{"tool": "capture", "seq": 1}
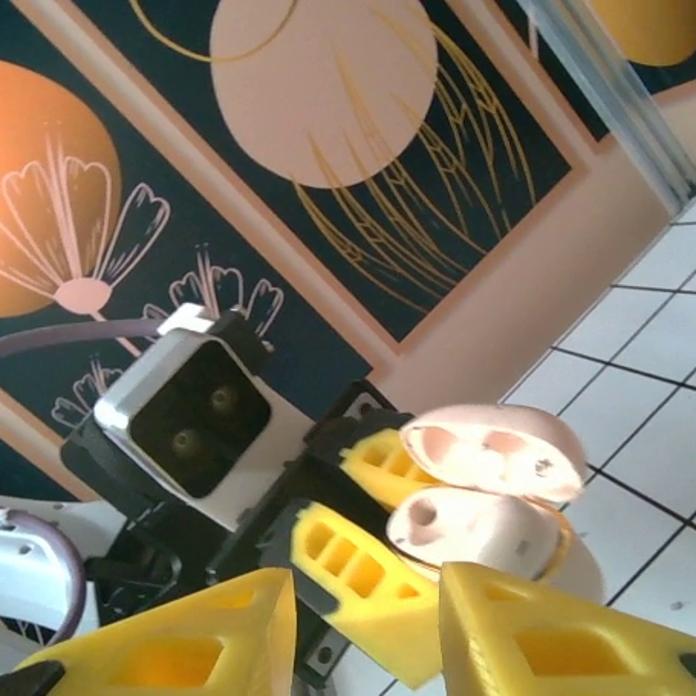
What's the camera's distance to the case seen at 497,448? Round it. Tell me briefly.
I'd estimate 0.15 m.

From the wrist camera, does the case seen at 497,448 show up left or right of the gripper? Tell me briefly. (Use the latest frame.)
Should be right.

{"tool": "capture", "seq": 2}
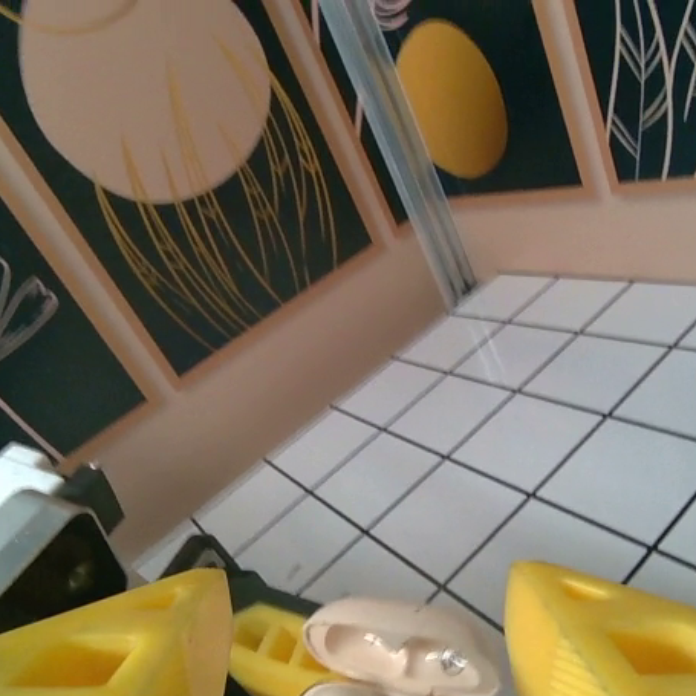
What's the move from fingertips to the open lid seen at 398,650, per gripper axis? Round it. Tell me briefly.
The move is 0.01 m right, 0.06 m down and 0.04 m forward.

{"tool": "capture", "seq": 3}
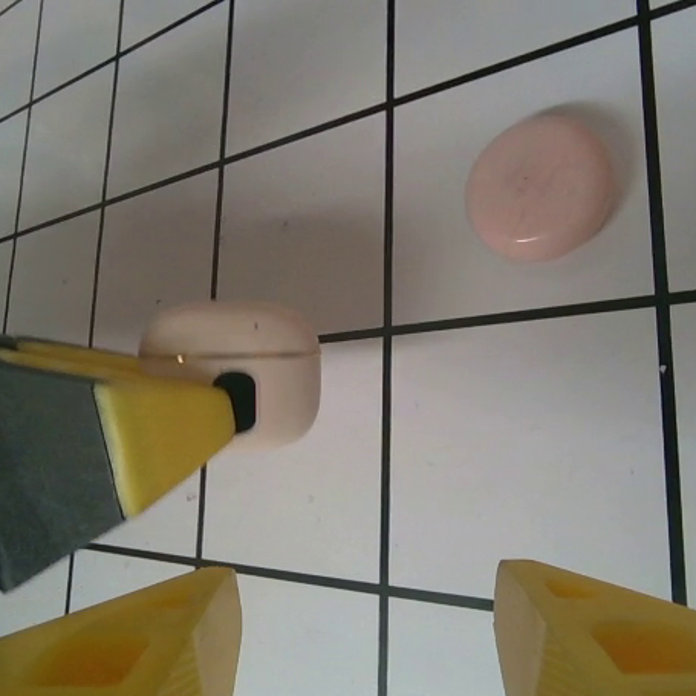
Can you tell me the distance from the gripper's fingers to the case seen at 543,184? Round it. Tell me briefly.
approx 0.15 m

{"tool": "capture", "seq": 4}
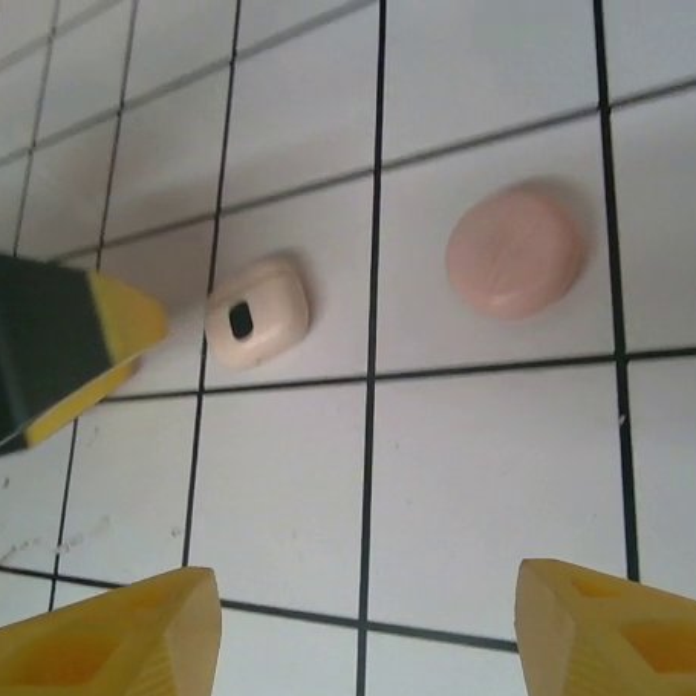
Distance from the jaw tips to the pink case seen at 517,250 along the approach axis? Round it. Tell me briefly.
Around 0.15 m to go.

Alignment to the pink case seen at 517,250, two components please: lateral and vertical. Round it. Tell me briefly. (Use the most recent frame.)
Adjust 0.06 m right and 0.02 m up.

